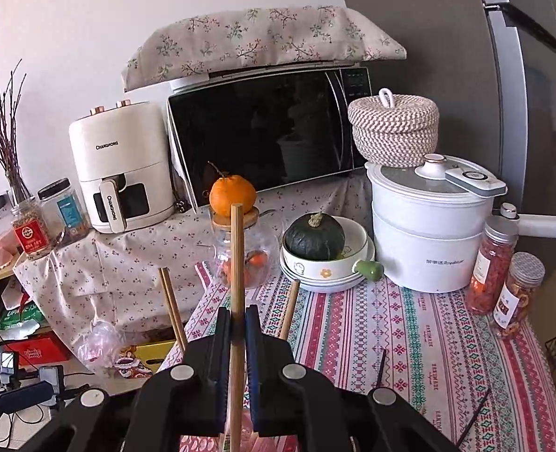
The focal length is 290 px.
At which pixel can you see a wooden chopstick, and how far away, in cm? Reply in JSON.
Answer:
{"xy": [237, 264], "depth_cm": 13.3}

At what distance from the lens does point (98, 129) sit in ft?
1.672

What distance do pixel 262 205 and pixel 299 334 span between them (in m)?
0.342

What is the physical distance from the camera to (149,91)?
622mm

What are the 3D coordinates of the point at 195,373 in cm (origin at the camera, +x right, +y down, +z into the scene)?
(-2.3, 4.3, 7.3)

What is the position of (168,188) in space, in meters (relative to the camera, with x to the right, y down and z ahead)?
(-0.260, -0.092, 0.652)

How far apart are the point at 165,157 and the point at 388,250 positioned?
526mm

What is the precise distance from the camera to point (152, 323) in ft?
2.147

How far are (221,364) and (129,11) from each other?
0.959 meters

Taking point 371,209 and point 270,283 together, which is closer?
point 270,283

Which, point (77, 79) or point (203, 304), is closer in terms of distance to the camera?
point (203, 304)

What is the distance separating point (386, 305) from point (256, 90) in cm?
46.2

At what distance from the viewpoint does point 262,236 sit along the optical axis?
0.530 meters

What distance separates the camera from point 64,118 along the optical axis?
656 millimetres

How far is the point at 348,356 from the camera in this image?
360 millimetres

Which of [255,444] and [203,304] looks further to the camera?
[203,304]

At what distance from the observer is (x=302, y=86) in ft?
1.833

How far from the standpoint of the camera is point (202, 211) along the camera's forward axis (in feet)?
2.183
